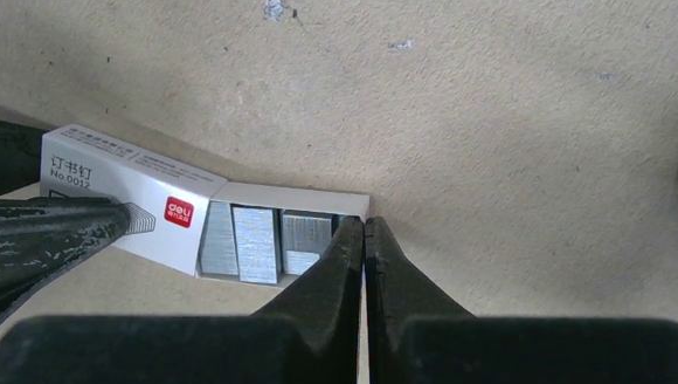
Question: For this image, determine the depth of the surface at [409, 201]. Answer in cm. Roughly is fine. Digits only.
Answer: 16

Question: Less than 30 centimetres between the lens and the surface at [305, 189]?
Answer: yes

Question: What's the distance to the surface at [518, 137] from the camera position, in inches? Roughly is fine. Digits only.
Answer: 6

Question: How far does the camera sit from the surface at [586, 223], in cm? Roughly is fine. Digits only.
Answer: 15

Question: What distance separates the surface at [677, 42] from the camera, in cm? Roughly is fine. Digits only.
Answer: 12

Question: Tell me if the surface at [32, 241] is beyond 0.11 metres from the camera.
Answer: yes

